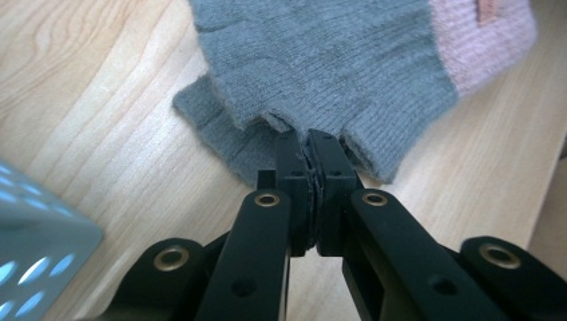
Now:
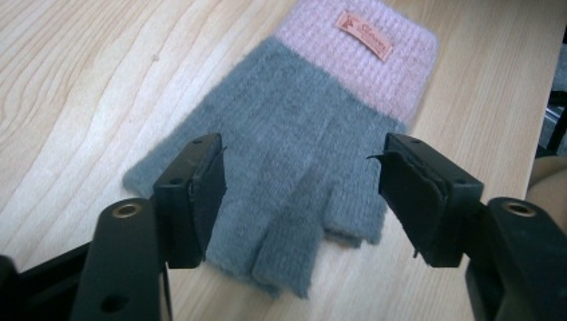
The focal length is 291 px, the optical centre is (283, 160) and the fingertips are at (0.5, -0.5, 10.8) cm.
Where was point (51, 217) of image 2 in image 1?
[105, 128]
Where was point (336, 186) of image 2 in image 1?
[371, 106]
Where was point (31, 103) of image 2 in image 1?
[92, 27]
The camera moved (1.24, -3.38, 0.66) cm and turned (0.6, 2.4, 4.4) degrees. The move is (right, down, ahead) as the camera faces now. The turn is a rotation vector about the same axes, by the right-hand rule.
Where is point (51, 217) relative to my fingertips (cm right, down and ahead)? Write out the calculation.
Same point in image 1: (105, 128)
Lens distortion: small
Corrected for the turn = (105, 128) rotated by (-0.6, -2.4, -4.4) degrees = (86, 145)
Parallax in y = 145 - 217 = -72 px
Pixels from centre = 145 - 160 = -15 px
Depth = (focal length · move down - pixels from centre · move ahead) / parallax = (291 · (-3.38) - (-15) · 0.66) / (-72) = (-983.58 - (-9.9)) / (-72) = -973.68 / (-72) = 13.5 cm
Right of the camera = (x - centre x) · depth / focal length = (51 - 283) · 13.5 / 291 = -10.8 cm
Down from the camera = (y - centre y) · depth / focal length = (217 - 160) · 13.5 / 291 = 2.6 cm
From the fingertips = (right, down, depth) - fingertips = (-10.8, 2.6, 13.5) - (0.5, -0.5, 10.8) = (-11.3, 3.1, 2.7) cm
Would closing now pinch that exact spot? no
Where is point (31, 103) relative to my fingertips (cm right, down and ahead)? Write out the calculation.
Same point in image 1: (92, 27)
Lens distortion: small
Corrected for the turn = (92, 27) rotated by (-0.6, -2.4, -4.4) degrees = (65, 43)
Parallax in y = 43 - 103 = -60 px
Pixels from centre = 43 - 160 = -117 px
Depth = (focal length · move down - pixels from centre · move ahead) / parallax = (291 · (-3.38) - (-117) · 0.66) / (-60) = (-983.58 - (-77.22)) / (-60) = -906.36 / (-60) = 15.1 cm
Right of the camera = (x - centre x) · depth / focal length = (31 - 283) · 15.1 / 291 = -13.1 cm
Down from the camera = (y - centre y) · depth / focal length = (103 - 160) · 15.1 / 291 = -3.0 cm
From the fingertips = (right, down, depth) - fingertips = (-13.1, -3.0, 15.1) - (0.5, -0.5, 10.8) = (-13.6, -2.5, 4.3) cm
Would closing now pinch that exact spot? no
